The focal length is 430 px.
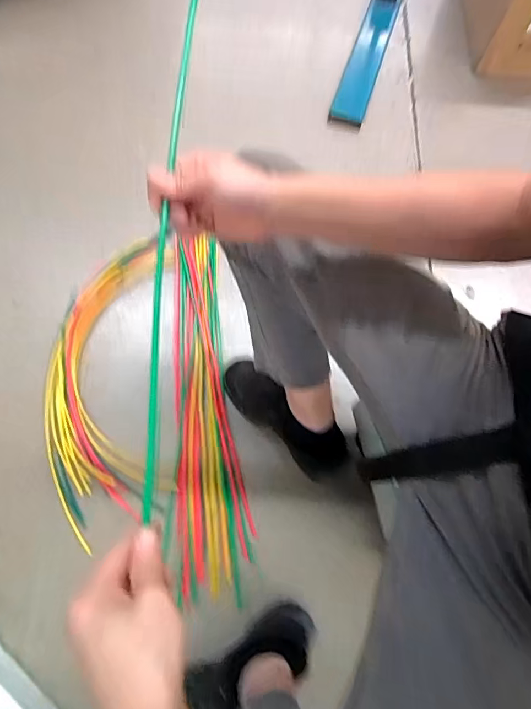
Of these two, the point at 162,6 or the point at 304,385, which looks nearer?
the point at 304,385

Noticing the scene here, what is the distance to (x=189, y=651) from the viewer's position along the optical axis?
600mm

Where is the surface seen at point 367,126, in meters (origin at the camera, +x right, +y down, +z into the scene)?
(0.243, -0.545, 1.025)

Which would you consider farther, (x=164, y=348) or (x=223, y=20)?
(x=223, y=20)

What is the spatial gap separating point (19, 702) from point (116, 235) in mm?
936

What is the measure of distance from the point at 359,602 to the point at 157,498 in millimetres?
371

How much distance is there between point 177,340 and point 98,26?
109.6 centimetres

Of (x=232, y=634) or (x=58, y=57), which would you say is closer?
(x=232, y=634)

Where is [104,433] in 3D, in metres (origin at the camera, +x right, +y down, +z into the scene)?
(-0.294, 0.145, 0.783)

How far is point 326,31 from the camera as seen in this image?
1.40 meters

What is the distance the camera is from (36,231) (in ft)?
3.45

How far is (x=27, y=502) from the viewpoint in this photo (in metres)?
0.84

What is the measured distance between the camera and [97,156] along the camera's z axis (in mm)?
1123

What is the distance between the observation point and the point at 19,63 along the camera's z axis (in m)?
1.12

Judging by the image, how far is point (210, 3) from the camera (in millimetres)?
1333

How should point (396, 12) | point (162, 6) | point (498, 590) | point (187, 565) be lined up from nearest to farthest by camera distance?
point (498, 590)
point (187, 565)
point (396, 12)
point (162, 6)

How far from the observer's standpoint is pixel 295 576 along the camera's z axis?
716mm

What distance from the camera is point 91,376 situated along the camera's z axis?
823 mm

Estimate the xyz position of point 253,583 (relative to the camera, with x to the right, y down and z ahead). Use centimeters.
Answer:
(-1.9, 37.5, 70.2)

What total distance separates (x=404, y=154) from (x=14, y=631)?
3.981ft

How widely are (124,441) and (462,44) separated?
165.8 centimetres

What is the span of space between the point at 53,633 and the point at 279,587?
0.36m

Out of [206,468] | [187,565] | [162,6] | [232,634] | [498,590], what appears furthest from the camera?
[162,6]
